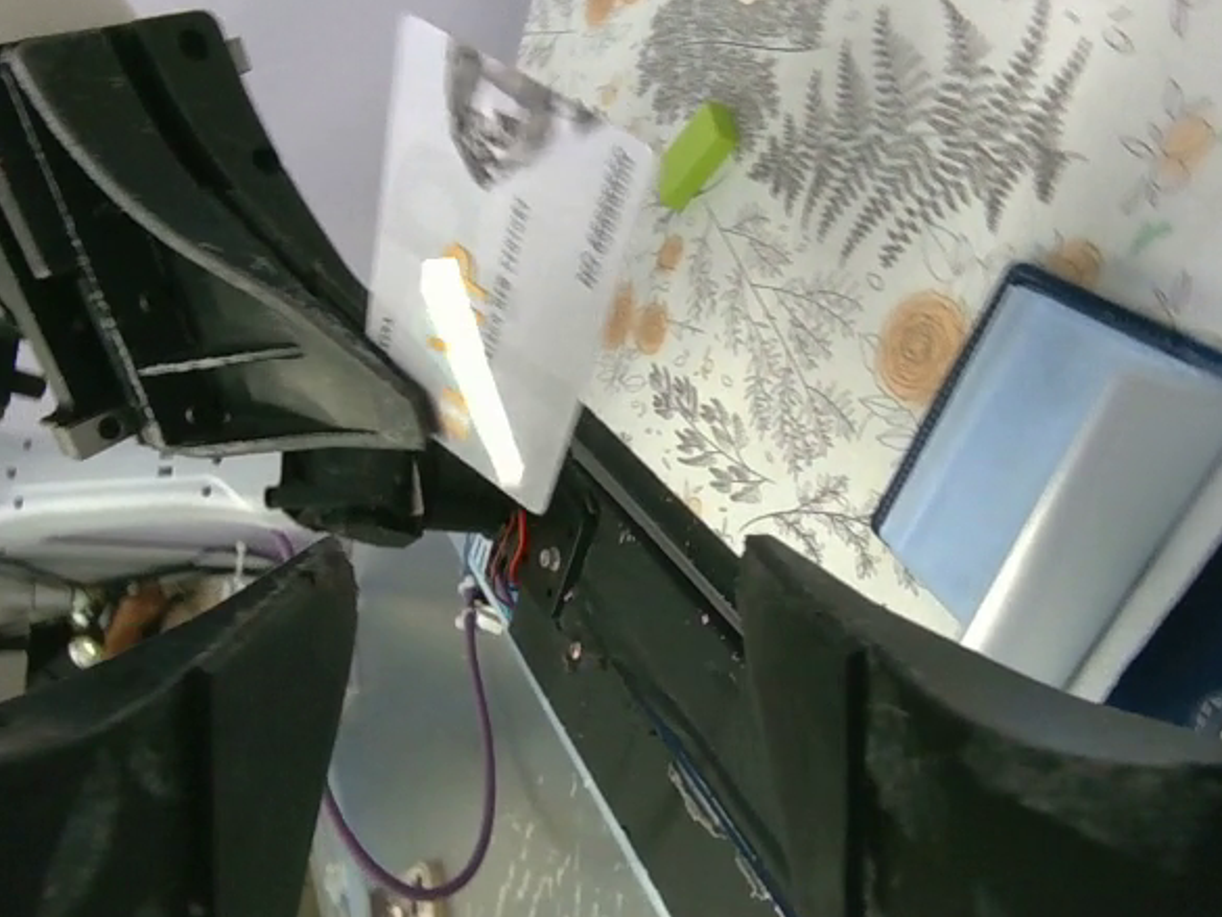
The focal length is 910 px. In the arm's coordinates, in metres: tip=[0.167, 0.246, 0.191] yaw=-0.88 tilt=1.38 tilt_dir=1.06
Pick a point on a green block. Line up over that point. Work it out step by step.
Green block: at (700, 149)
Going straight down, the gripper lands at: (1177, 594)
Error right in the picture ~ -0.168 m
Error up in the picture ~ 0.226 m
Picture right, in the arm's axes = (cos(yaw), sin(yaw)) = (cos(-0.88), sin(-0.88)) = (0.637, -0.771)
Picture up, in the arm's axes = (-sin(yaw), cos(yaw)) = (0.771, 0.637)
Move = error right * picture right + error up * picture up = -0.168 * (0.637, -0.771) + 0.226 * (0.771, 0.637) = (0.067, 0.273) m
Target = tip + move = (0.167, 0.246) + (0.067, 0.273) = (0.234, 0.519) m
Length of the move = sqrt(0.067**2 + 0.273**2) = 0.281 m
Lined up to begin with (within 0.02 m)? 0.281 >= 0.02, so no
